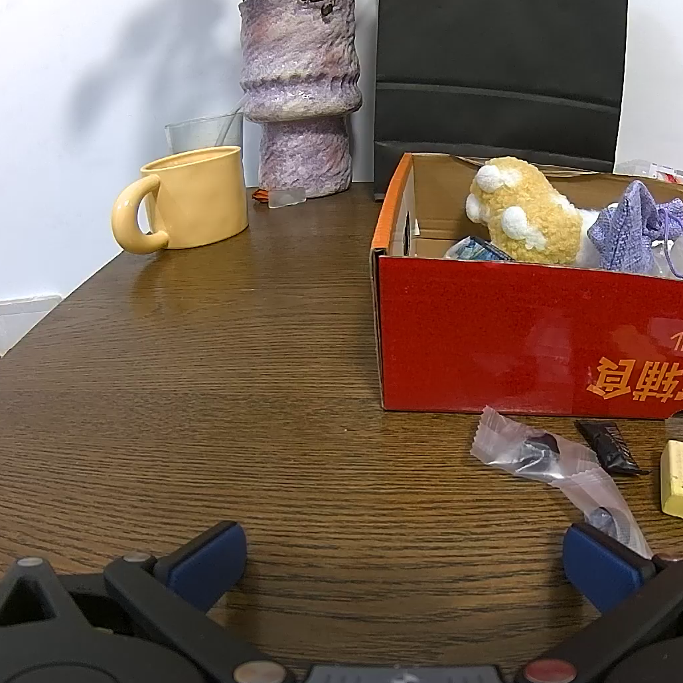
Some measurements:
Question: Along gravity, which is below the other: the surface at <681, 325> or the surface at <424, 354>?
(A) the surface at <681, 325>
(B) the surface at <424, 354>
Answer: B

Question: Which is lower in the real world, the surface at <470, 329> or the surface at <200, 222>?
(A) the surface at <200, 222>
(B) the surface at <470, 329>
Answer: A

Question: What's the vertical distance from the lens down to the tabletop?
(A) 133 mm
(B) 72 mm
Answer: A

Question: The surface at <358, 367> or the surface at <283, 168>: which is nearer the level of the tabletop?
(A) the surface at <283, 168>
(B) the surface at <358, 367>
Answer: B

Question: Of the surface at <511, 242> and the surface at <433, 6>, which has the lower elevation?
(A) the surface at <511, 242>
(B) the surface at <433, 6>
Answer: A

